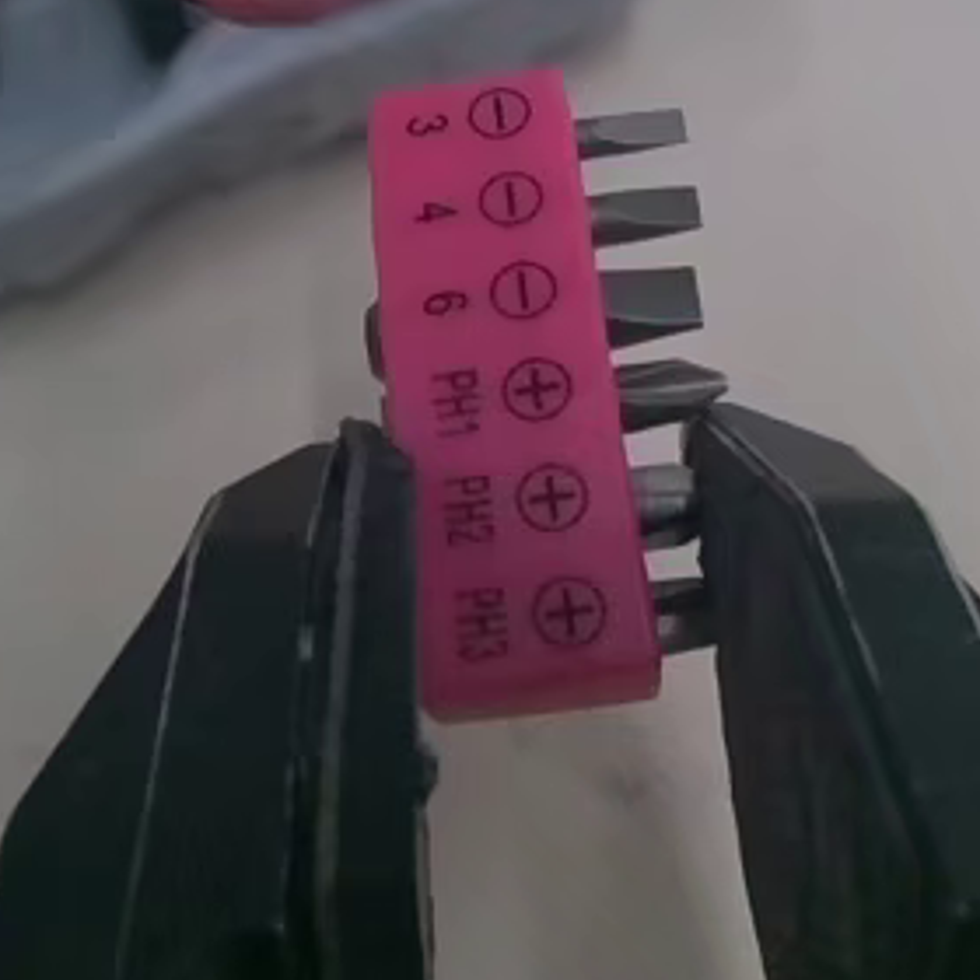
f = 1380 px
Planning a pinch grasp on the pink bit holder at pixel x=519, y=348: how wide is it? Approx. 1.7 centimeters
What's the real length of the pink bit holder at pixel x=519, y=348, longest dimension? Approx. 4.7 centimeters
